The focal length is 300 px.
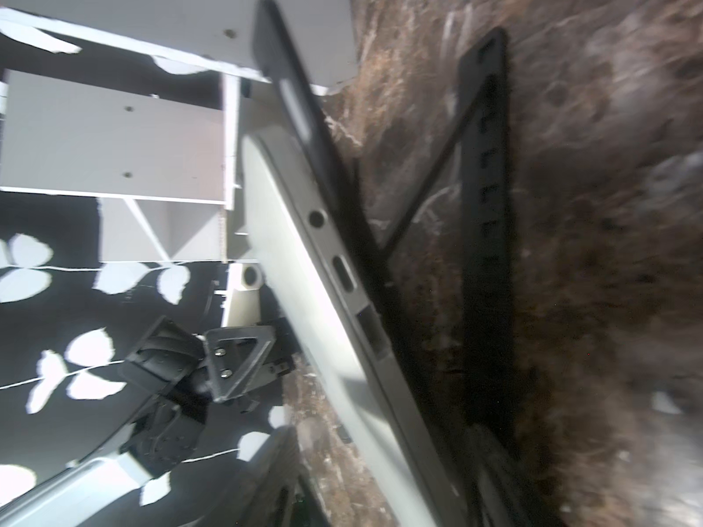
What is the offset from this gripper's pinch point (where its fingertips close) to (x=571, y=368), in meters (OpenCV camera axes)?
(0.081, -0.013, 0.019)

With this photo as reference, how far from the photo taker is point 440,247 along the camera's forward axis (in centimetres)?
18.9

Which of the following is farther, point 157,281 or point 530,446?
point 157,281

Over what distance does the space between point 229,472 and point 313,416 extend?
0.413 meters

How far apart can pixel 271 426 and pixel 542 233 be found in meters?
0.833

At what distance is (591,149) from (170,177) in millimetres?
495

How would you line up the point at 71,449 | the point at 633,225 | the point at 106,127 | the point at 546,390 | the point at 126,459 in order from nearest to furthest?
the point at 633,225 < the point at 546,390 < the point at 126,459 < the point at 106,127 < the point at 71,449

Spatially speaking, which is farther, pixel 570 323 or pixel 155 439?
pixel 155 439

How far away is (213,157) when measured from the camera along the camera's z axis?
48.0cm

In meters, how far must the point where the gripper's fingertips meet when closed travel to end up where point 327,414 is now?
0.359

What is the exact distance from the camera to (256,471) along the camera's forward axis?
7.3cm

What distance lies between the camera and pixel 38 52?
55.2 cm

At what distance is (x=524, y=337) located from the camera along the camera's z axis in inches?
5.20

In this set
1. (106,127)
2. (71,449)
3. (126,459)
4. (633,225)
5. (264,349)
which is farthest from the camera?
(71,449)

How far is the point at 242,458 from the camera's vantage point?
0.757 meters

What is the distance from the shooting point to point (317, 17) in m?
0.296

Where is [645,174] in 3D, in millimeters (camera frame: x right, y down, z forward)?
(98, -27, 90)

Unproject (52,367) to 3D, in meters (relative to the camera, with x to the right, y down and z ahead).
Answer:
(-0.620, 0.204, 0.666)

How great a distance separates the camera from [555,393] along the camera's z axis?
0.388 feet

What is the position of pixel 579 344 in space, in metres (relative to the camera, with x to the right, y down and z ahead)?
(0.091, 0.030, 0.109)

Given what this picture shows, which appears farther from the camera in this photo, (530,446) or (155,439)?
(155,439)

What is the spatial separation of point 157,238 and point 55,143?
212 millimetres

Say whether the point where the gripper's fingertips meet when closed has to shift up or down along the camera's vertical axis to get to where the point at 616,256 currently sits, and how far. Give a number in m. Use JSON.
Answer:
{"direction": "up", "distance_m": 0.055}

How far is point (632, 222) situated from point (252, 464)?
137 millimetres

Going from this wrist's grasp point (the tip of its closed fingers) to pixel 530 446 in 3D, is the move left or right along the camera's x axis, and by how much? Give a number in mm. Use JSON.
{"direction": "right", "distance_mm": 75}

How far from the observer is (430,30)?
0.643ft

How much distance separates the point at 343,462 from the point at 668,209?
390mm
